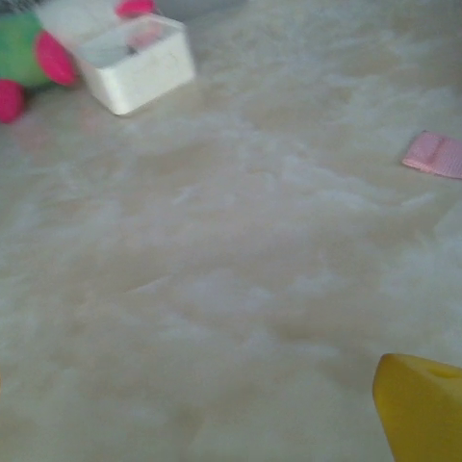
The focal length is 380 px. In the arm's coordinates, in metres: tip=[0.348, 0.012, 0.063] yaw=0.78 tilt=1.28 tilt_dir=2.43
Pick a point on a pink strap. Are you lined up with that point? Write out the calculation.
Pink strap: pixel (439, 154)
Where the gripper would land if lowered vertically: (223, 439)
Gap right in the picture: about 0.117 m
Gap up in the picture: about 0.114 m
Picture right, in the arm's axes = (cos(yaw), sin(yaw)) = (cos(0.78), sin(0.78)) = (0.711, 0.703)
Picture up, in the arm's axes = (-sin(yaw), cos(yaw)) = (-0.703, 0.711)
Move = gap right * picture right + gap up * picture up = 0.117 * (0.711, 0.703) + 0.114 * (-0.703, 0.711) = (0.003, 0.163) m
Target = tip + move = (0.348, 0.012) + (0.003, 0.163) = (0.351, 0.175) m
Distance to move = sqrt(0.003^2 + 0.163^2) = 0.163 m
Lined up (within 0.02 m)? 0.163 >= 0.02, so no
